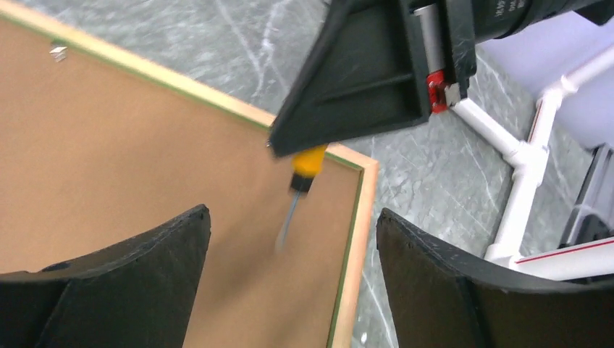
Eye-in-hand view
- Estimate depth: the surface at column 217, row 31.
- 14.1in
- Find the depth of the surface at column 594, row 151.
- 21.3in
- How distant is the surface at column 181, row 299 from the surface at column 340, row 170?
- 9.2in
